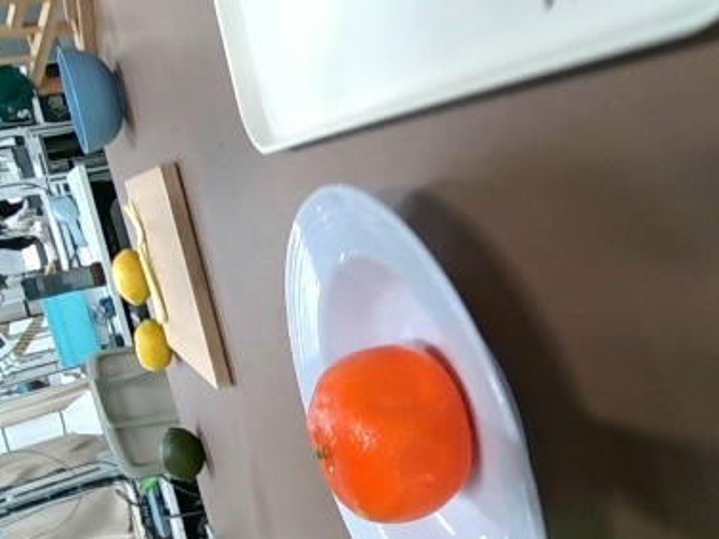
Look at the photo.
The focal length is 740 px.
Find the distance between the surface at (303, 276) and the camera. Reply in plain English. That's 0.370 m.
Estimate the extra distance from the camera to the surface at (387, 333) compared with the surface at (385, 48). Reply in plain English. By about 0.049 m.
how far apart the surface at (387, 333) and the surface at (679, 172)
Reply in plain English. Looks like 0.190 m.
